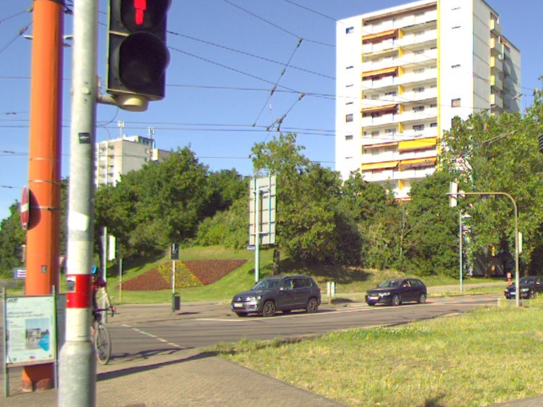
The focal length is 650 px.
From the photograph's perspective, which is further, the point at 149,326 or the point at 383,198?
the point at 383,198

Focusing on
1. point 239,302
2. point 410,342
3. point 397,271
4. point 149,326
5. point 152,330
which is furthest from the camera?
point 397,271

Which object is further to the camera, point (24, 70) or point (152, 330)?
point (152, 330)

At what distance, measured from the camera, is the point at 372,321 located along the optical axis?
19.5 meters

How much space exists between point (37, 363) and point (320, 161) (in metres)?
64.9

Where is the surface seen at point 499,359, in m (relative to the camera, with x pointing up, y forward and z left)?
(-2.34, 9.63, -3.55)

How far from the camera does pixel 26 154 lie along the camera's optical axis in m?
9.88

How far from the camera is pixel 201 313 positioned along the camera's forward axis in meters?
27.1

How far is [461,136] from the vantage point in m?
70.2

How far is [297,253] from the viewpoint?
5779 centimetres

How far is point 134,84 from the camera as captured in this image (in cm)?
330

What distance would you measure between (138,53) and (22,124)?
23.3 feet

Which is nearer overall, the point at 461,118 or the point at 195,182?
the point at 195,182

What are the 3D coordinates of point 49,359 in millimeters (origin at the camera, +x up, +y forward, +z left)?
(-2119, 9698, 3068)

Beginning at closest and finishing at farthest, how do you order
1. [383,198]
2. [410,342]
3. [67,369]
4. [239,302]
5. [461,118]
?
[67,369], [410,342], [239,302], [383,198], [461,118]

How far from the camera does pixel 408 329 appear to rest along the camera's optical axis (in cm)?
1596

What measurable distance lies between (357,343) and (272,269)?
41283 millimetres

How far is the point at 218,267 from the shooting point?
56.5 meters

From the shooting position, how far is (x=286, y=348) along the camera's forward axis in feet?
41.8

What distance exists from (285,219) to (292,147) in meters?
6.16

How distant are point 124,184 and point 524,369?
68432 millimetres

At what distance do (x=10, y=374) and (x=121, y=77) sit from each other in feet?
29.7

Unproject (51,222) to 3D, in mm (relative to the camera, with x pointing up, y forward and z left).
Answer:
(-279, 9911, 3049)
